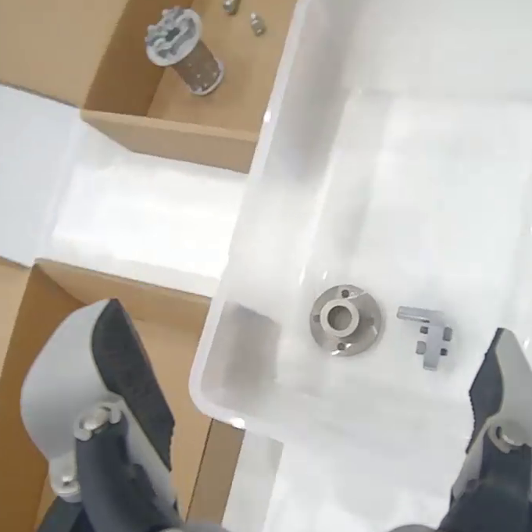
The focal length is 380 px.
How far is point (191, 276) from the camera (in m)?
0.339
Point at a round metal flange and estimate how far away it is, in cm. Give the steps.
Position in the image: (344, 319)
Edges: (346, 284), (346, 355)
Size in the image = 355 − 284 = 71 px
Physical size ≈ 5.4 cm
Distance = focal length × physical size / size in the image = 380 × 5.4 / 71 = 28.9 cm
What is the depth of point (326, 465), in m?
0.280
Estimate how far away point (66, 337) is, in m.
0.093
